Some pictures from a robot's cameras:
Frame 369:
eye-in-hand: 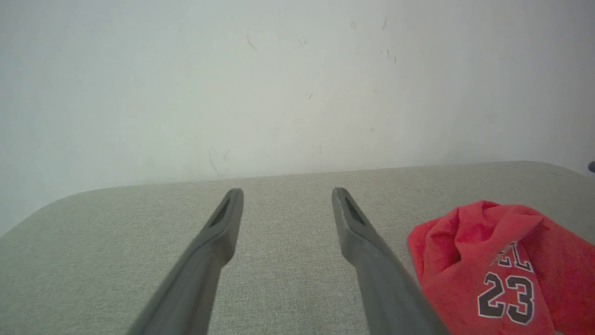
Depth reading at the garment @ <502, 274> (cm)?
I'd estimate 15.9 centimetres.
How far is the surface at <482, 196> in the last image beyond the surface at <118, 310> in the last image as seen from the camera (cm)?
The surface at <482, 196> in the last image sits 14.4 centimetres further back.
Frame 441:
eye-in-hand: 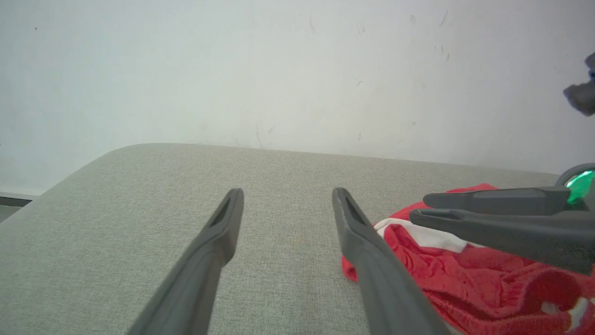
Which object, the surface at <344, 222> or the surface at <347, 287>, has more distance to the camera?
The surface at <347, 287> is the more distant one.
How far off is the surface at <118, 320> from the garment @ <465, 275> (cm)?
About 29.4 centimetres, straight-line.
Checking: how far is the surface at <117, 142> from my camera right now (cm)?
Maybe 63.5 centimetres.
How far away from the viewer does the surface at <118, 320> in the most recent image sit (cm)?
I'd say 17.6 centimetres.
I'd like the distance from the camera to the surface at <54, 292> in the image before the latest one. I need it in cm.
21.6 centimetres, roughly.
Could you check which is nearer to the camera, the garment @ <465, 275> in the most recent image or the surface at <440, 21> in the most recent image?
the garment @ <465, 275> in the most recent image
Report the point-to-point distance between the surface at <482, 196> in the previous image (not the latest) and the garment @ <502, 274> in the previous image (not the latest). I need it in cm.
Close to 23.5 centimetres.
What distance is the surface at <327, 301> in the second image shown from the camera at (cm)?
Around 19.8 centimetres.
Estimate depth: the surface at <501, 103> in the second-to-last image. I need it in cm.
Roughly 54.6 centimetres.
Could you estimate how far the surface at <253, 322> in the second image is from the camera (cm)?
Somewhere near 18.1 centimetres.
